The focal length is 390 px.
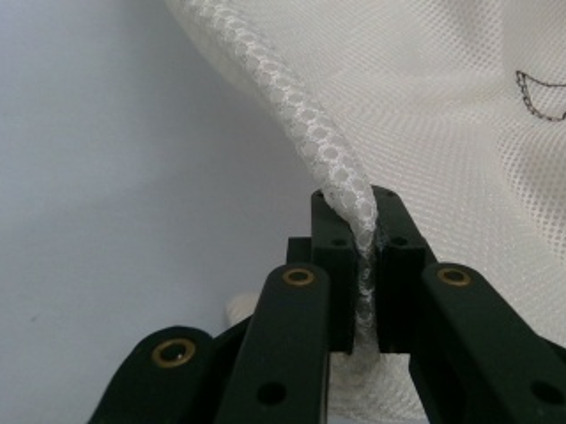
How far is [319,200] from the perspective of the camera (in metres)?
0.113

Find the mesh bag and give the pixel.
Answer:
(504, 177)

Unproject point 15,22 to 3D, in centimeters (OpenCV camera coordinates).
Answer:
(-11.8, -8.4, 17.9)

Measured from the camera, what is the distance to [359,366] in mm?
96

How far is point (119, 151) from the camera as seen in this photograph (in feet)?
0.569

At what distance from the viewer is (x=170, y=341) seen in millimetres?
65

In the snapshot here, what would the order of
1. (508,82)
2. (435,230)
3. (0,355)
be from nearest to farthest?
(0,355)
(435,230)
(508,82)

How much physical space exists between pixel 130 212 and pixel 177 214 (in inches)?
0.75

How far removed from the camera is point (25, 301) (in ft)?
0.475

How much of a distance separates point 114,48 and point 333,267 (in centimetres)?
16.5

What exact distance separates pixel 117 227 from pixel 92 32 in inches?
3.83

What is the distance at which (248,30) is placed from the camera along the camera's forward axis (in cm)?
11.8

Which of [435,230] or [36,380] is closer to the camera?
[36,380]

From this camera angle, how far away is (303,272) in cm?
7.9

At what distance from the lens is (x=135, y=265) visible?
0.160 metres

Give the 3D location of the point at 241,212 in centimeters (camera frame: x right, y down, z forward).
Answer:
(-1.9, 0.0, 18.1)

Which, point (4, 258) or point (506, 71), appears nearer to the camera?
point (4, 258)

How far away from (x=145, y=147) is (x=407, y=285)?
0.137 m
